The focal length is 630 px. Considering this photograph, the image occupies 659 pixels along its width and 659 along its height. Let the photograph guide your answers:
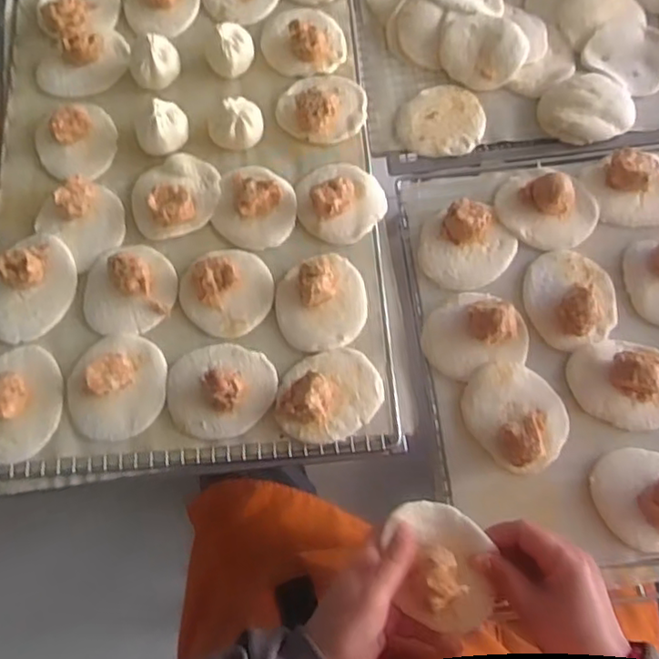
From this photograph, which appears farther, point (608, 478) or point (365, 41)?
point (365, 41)

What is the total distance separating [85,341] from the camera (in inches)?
23.92

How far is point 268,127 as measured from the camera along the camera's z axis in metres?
0.683

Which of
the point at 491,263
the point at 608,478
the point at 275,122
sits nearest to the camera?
the point at 608,478

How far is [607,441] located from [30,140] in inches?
26.02

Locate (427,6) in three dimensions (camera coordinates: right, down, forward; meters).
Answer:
(0.110, -0.364, 0.712)

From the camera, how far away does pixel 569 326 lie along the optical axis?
586 mm

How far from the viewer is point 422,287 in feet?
2.071

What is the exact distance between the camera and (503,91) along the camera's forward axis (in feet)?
2.313

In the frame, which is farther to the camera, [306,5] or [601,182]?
[306,5]

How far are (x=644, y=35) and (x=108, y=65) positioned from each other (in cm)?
60.0

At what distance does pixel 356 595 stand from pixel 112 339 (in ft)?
1.083

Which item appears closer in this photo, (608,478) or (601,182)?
(608,478)

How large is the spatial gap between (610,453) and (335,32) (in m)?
0.527

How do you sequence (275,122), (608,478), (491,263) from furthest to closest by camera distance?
1. (275,122)
2. (491,263)
3. (608,478)

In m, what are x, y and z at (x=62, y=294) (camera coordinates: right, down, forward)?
(-0.266, -0.035, 0.627)

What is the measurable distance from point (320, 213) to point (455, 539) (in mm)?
327

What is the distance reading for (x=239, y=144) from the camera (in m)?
0.668

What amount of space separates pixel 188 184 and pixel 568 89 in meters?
0.417

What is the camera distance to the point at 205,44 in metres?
0.701

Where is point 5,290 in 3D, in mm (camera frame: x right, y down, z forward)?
(-315, -38, 614)

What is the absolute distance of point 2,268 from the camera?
2.002ft

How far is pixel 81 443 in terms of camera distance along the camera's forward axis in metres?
0.574
